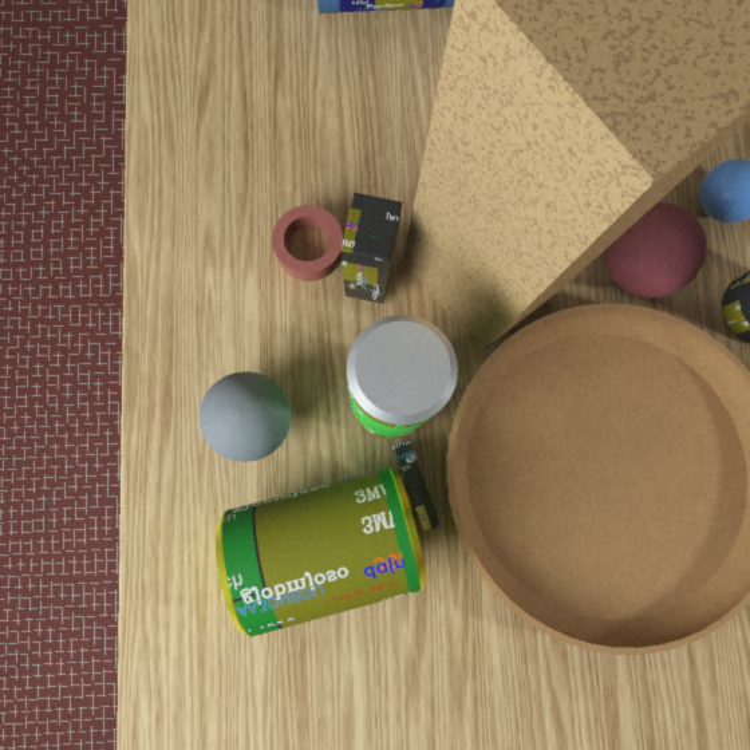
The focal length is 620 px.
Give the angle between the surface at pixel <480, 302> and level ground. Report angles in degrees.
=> 90 deg.
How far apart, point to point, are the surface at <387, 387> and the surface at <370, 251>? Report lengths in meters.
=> 0.09 m.
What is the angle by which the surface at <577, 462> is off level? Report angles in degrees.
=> 0 deg.
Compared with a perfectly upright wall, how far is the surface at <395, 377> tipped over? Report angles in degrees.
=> 90 deg.
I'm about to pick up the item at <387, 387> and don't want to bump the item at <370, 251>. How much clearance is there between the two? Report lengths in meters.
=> 0.04 m.
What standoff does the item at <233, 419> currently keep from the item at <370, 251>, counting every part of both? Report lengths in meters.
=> 0.08 m.
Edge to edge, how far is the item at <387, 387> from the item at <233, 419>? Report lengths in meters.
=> 0.04 m.
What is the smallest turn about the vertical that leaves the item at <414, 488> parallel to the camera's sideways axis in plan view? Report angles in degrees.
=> 71 deg.
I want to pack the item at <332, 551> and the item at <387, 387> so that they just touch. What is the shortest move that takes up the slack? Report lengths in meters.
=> 0.02 m.
